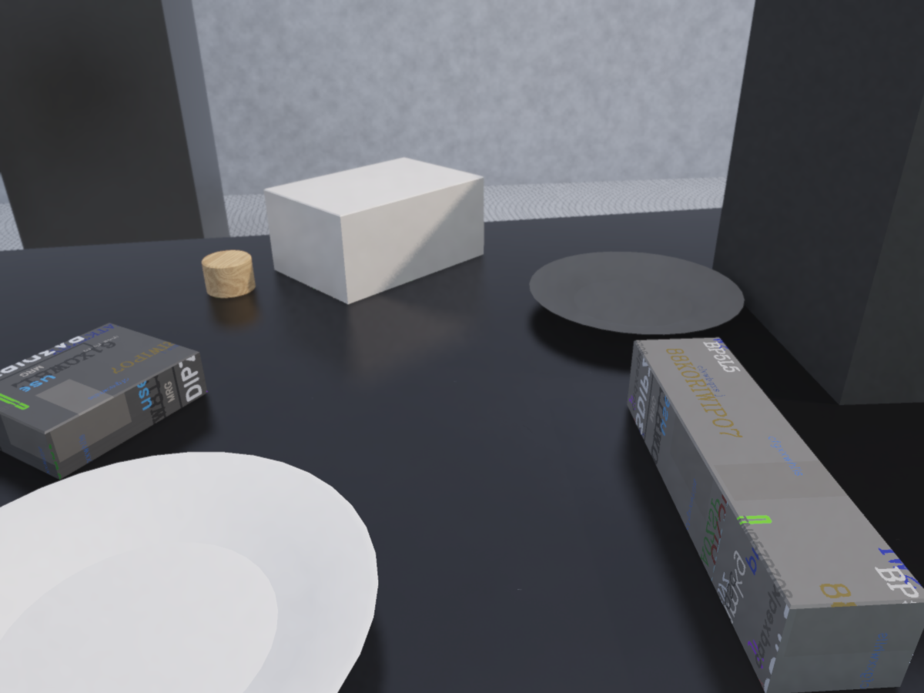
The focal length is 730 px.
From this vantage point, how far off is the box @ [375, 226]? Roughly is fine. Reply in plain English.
That's 52 centimetres.

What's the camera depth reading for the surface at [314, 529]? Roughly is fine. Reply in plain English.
29 centimetres.

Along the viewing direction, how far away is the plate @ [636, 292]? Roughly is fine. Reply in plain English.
53 centimetres.

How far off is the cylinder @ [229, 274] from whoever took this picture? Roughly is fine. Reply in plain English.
53 centimetres from the camera.

